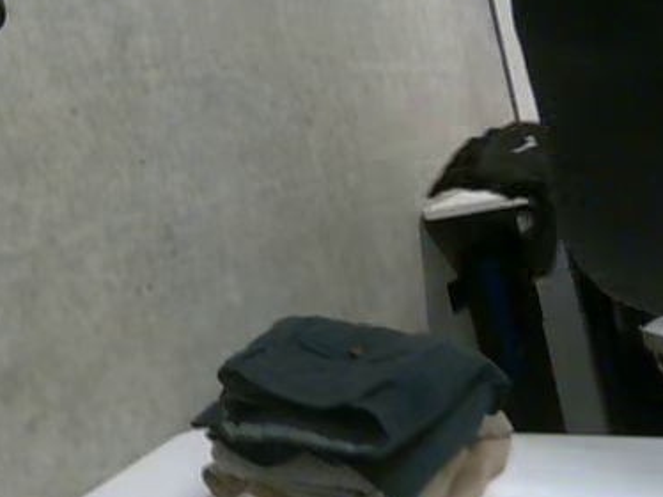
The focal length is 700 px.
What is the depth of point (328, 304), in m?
1.360
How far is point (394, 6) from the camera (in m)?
1.885
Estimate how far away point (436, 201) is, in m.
1.849
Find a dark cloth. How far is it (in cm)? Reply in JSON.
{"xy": [389, 403], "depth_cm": 52.6}
